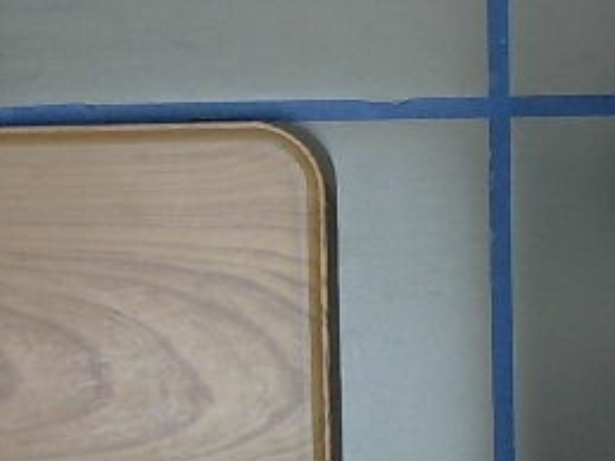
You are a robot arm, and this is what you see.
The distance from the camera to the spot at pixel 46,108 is 0.540 metres.
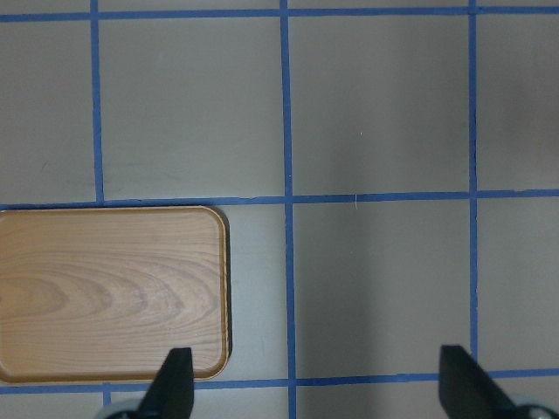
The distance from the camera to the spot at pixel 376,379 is 0.536 metres.
